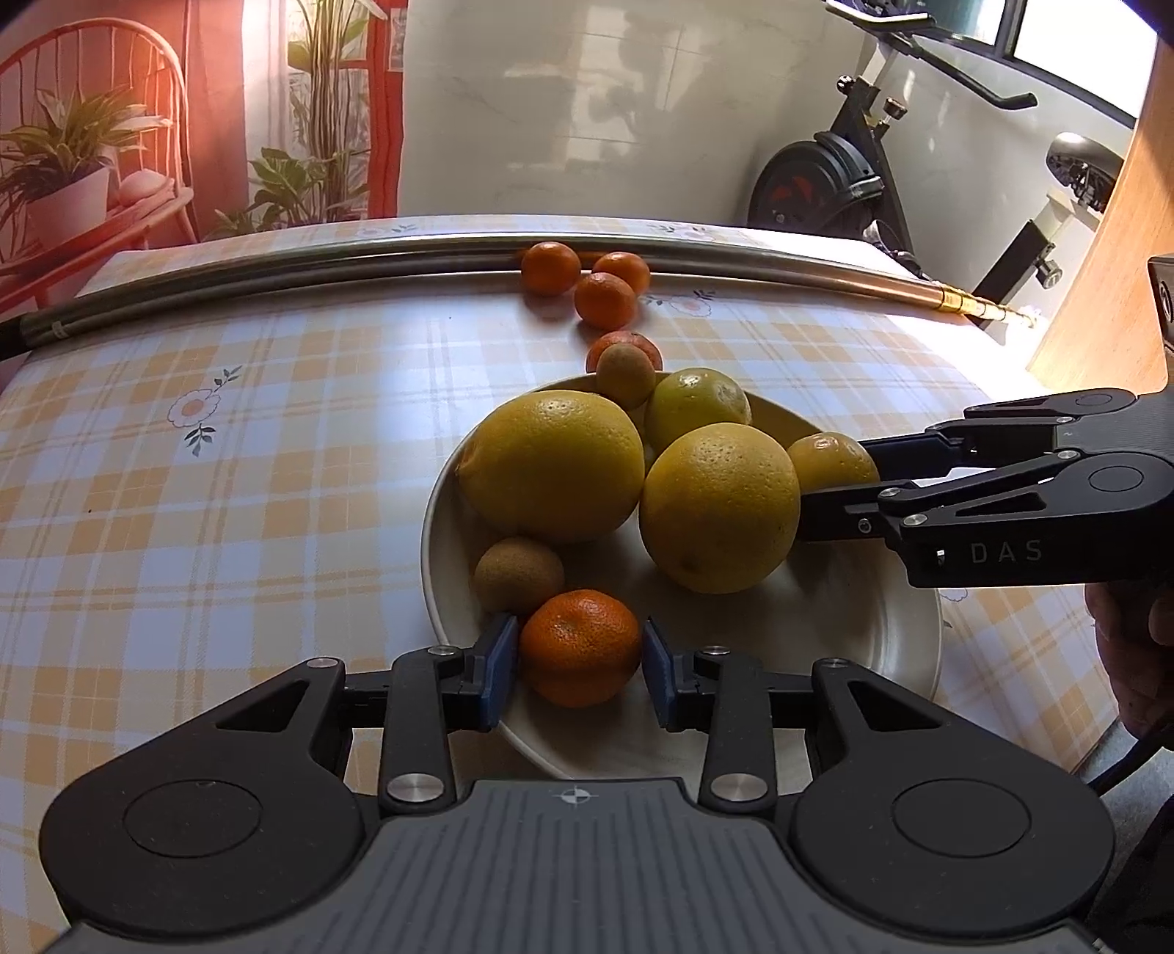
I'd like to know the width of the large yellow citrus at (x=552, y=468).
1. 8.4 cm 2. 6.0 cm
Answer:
2.
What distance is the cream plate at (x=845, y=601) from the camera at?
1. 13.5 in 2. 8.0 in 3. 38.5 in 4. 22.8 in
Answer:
2.
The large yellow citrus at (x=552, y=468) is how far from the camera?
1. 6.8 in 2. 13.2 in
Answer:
1.
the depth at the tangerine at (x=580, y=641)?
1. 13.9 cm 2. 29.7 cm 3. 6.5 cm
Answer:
1.
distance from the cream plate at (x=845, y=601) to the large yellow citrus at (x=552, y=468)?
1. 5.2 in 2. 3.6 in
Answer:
1.
